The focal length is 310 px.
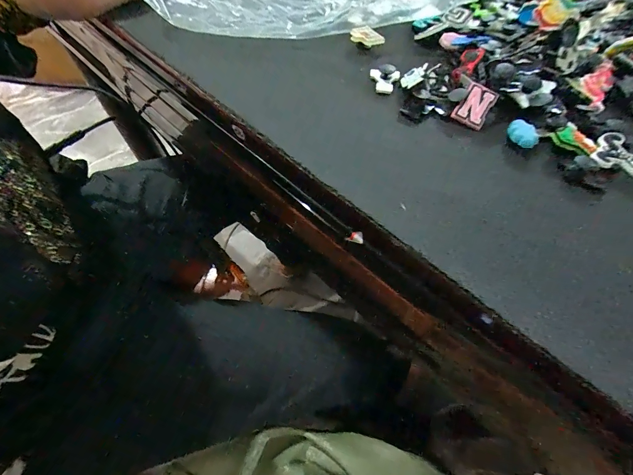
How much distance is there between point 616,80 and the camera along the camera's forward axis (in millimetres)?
214

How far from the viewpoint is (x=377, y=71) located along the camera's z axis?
22.8cm

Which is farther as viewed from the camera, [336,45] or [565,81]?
[336,45]

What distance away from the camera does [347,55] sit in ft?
0.808

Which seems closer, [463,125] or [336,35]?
[463,125]

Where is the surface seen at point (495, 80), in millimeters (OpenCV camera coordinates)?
(114, -100, 200)

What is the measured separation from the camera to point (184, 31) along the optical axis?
0.889 feet

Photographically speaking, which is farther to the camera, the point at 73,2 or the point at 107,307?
the point at 107,307

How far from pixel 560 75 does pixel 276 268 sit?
0.911m

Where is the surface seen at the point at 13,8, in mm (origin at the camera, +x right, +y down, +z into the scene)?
(-264, -199, 274)

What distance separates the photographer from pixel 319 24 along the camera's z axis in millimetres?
269

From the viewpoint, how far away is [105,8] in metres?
0.284

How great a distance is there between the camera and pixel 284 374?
18.22 inches

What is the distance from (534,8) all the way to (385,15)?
0.120m

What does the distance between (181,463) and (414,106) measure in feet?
1.659

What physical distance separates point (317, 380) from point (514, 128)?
400 mm

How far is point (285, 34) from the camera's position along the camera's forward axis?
263 millimetres

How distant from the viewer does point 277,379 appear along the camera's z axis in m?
0.459

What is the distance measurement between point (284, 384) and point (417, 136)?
0.388 metres

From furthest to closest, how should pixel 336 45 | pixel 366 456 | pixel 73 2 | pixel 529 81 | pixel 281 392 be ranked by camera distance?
pixel 281 392
pixel 366 456
pixel 73 2
pixel 336 45
pixel 529 81

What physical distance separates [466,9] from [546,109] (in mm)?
130

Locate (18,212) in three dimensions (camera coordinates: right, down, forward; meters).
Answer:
(-0.228, -0.019, 0.241)

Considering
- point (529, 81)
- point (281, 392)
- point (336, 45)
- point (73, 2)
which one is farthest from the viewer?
point (281, 392)
